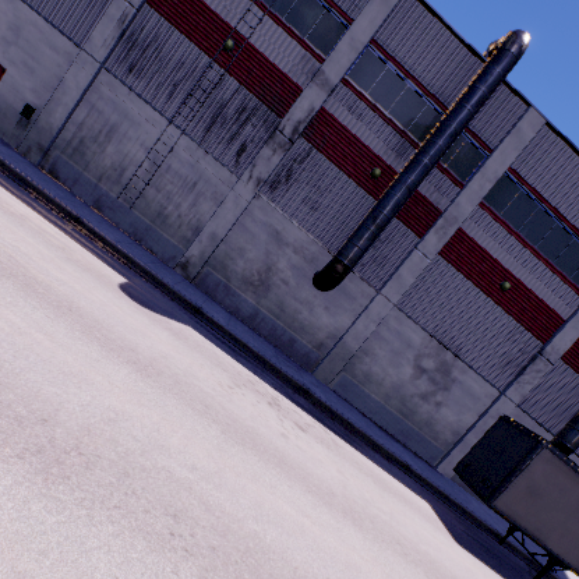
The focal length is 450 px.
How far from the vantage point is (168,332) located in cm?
1112

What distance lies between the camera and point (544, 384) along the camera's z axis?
22.2 meters

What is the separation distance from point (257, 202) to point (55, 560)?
18.2m

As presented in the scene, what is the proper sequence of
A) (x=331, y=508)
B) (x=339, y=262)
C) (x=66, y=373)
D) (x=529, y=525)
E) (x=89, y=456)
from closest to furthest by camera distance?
(x=89, y=456)
(x=66, y=373)
(x=331, y=508)
(x=529, y=525)
(x=339, y=262)

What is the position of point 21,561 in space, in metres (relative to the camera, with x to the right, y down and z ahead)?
(-1.94, 1.97, 2.89)

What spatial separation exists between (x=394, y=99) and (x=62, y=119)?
14.0 meters

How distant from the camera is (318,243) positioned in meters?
20.4

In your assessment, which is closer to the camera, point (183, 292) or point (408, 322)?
point (183, 292)

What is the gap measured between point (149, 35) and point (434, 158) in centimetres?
1257

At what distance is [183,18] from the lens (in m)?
19.6

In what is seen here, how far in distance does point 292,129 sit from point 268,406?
13.0m

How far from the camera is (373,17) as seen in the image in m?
20.1

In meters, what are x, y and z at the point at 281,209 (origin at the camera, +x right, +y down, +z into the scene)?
(-0.43, -3.36, 20.44)

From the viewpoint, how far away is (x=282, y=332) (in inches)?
819

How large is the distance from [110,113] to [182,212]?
4.88 meters

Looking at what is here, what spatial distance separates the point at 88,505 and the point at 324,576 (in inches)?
137

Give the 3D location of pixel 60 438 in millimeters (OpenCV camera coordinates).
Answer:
(-2443, 1597, 4448)

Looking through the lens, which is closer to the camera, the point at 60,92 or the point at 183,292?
the point at 183,292

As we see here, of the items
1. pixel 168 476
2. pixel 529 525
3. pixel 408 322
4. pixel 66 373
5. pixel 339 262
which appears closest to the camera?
pixel 168 476

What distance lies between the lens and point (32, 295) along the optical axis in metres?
7.37

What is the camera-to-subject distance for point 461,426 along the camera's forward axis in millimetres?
21918

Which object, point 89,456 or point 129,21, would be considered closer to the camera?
point 89,456

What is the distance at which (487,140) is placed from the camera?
2109cm
